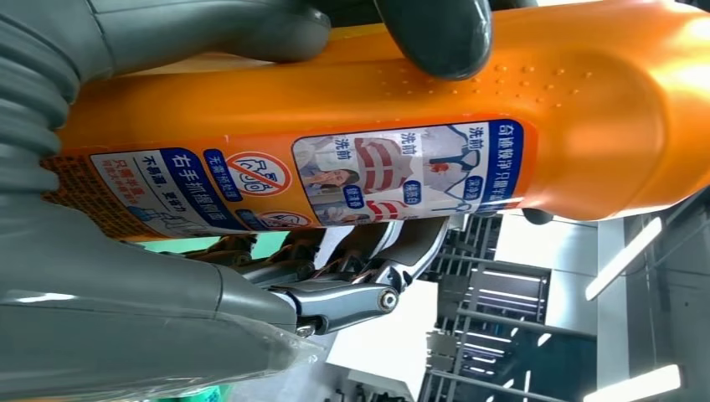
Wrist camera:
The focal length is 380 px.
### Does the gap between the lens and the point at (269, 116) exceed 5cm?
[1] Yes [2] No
1

